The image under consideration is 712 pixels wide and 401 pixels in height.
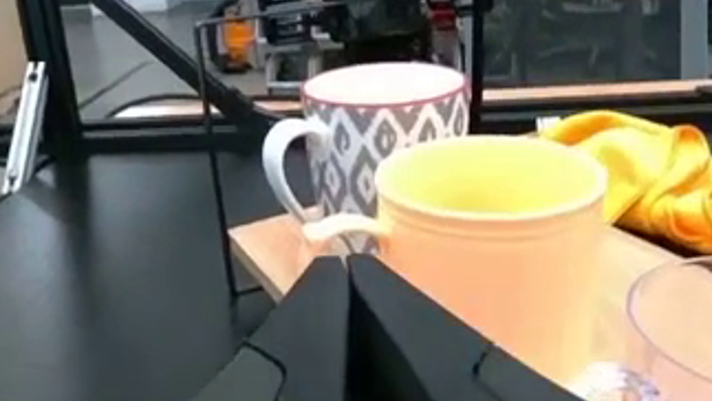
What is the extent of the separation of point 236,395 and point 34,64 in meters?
0.76

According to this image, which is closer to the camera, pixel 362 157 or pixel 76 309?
pixel 362 157

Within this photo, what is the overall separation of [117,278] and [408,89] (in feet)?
0.89

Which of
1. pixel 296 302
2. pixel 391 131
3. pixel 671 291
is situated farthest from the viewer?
pixel 391 131

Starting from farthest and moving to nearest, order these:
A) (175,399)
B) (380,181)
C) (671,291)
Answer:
(175,399) > (380,181) > (671,291)

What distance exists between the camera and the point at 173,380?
1.291ft

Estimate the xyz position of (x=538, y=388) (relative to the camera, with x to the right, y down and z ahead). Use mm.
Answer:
(16, 17, 68)

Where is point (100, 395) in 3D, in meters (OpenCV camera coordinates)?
(-0.140, 0.106, 0.381)

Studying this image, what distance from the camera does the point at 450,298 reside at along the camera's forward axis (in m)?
0.27

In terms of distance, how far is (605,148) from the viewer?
1.781 ft

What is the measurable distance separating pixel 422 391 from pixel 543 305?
20.6 centimetres

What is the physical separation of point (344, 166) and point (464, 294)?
10.6cm

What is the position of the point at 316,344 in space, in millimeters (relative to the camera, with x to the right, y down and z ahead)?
(-4, 15, 75)

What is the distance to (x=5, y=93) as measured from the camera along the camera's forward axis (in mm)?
3578

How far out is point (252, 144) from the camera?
29.44 inches

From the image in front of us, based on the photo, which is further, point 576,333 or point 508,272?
point 576,333

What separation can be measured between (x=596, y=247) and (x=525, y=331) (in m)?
0.04

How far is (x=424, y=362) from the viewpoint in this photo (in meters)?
0.07

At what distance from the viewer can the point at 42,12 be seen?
2.311ft

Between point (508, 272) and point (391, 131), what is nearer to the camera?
point (508, 272)

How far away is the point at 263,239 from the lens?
17.38 inches

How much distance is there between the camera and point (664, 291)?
8.90 inches

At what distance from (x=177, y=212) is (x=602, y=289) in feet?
1.19
